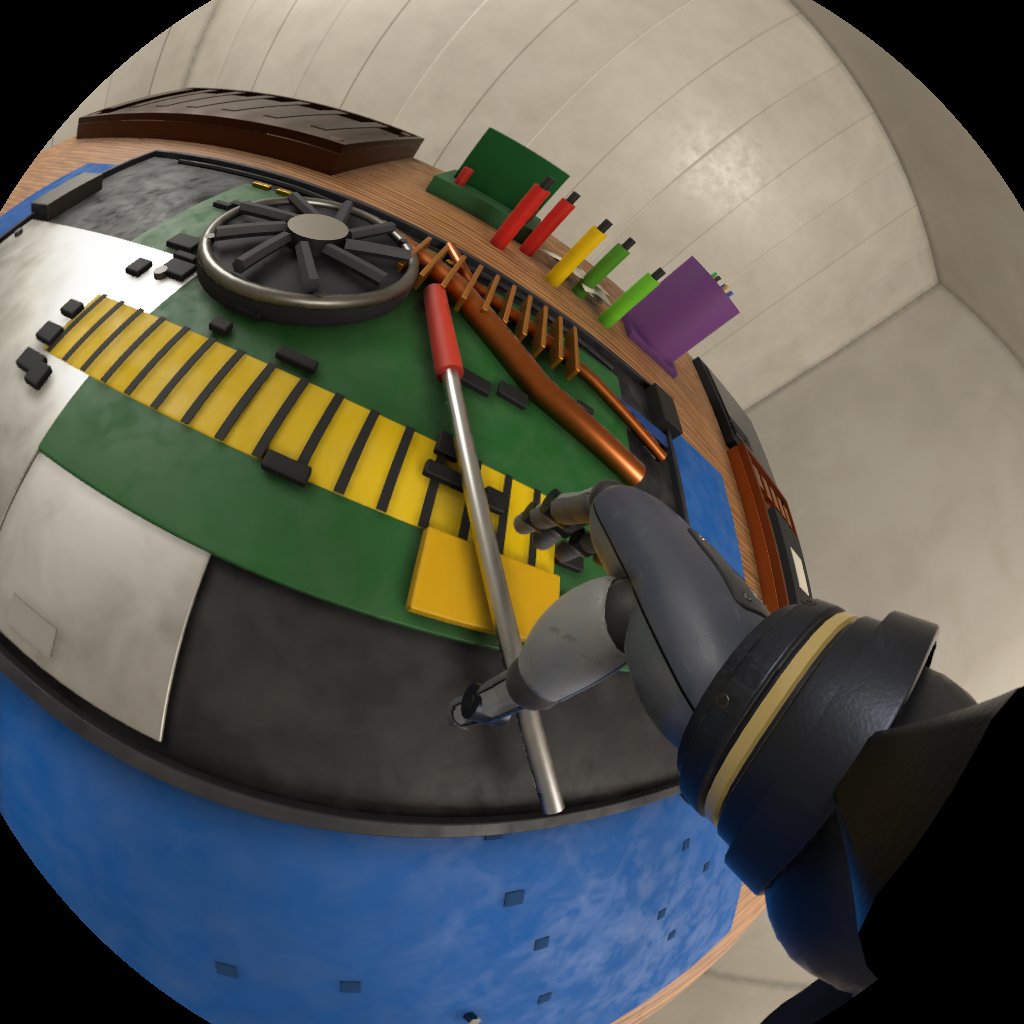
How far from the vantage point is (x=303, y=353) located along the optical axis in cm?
24.2

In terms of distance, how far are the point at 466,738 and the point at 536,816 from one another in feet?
0.28

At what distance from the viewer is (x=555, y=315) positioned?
0.54 meters

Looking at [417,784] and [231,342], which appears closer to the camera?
[417,784]

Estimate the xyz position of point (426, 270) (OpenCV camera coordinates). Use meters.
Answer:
(-0.097, -0.275, 0.335)

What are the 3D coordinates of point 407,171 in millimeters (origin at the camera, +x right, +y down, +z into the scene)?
(-279, -910, 618)

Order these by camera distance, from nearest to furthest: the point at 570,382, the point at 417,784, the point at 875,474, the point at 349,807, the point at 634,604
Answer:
1. the point at 634,604
2. the point at 349,807
3. the point at 417,784
4. the point at 570,382
5. the point at 875,474

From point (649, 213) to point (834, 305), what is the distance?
126.4 cm

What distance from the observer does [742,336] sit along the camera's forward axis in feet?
5.33

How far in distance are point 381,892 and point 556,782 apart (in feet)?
0.50

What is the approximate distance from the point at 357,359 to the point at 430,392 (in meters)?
0.07

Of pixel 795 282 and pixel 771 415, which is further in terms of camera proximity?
pixel 771 415

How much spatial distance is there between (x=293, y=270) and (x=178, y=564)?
0.28m

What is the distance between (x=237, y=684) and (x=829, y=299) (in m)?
2.62

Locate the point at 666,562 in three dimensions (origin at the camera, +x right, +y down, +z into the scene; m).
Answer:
(0.041, 0.013, 0.088)

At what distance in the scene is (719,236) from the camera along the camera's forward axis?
1.18m

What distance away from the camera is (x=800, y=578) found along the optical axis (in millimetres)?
762

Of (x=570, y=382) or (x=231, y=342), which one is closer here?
(x=231, y=342)

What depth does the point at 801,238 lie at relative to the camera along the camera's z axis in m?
1.01

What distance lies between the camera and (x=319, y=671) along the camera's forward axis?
0.582ft

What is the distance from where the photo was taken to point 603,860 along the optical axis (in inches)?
8.70

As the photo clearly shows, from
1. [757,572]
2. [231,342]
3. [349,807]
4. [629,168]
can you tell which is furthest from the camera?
[629,168]

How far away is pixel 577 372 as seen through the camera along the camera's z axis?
16.87 inches
